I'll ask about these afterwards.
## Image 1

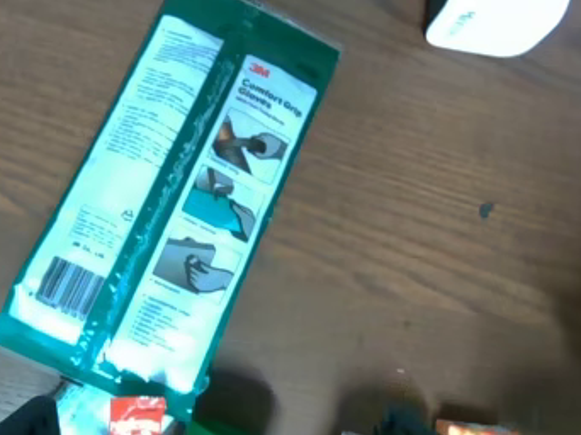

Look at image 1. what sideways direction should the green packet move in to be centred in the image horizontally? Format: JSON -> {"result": "right"}
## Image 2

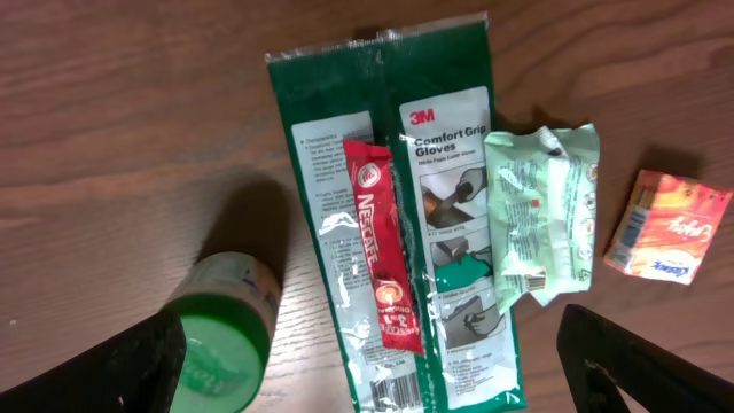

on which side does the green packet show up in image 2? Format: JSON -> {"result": "right"}
